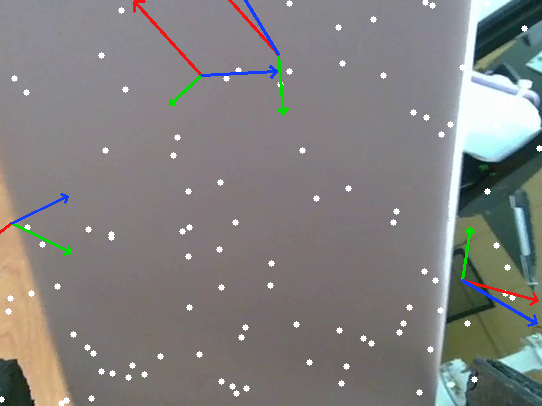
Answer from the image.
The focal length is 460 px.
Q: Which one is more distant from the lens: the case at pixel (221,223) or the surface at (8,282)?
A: the surface at (8,282)
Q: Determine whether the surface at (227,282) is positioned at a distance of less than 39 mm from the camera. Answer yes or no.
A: no
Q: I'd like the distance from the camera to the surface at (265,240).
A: 72 mm
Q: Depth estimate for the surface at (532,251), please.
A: 526 mm
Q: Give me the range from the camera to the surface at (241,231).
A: 72 mm
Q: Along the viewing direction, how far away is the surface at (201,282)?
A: 75 mm
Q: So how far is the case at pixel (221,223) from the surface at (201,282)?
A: 11 mm
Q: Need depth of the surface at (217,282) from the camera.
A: 75 mm
